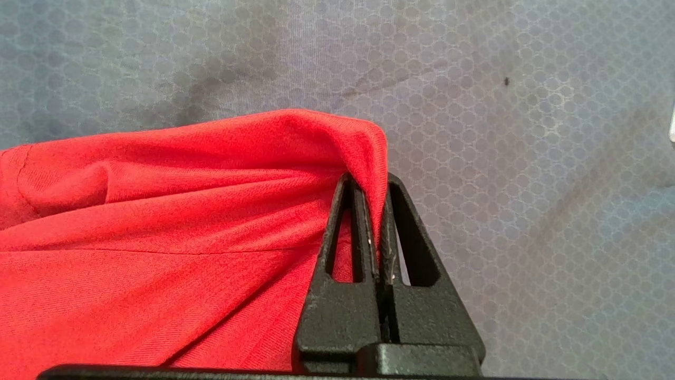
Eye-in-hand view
Tell me how far it is between pixel (436, 81) and pixel (564, 256). Give it in metres.
0.104

What's the distance from my viewpoint to pixel (608, 140) in metres?
0.171

Does pixel (91, 114) fall at a range of less than 0.06 m from the camera? Write 1 for yes and 0 for no.
0

Tell me the distance from the camera to pixel (564, 256). Give it in metres.
0.162

Need depth of pixel (436, 81) from the camera. Give it in metres.
0.160

What's the camera's distance to pixel (618, 83) in metres?
0.177

Which lies at a shorter distance from the camera: pixel (540, 98) or pixel (158, 286)?
pixel (158, 286)

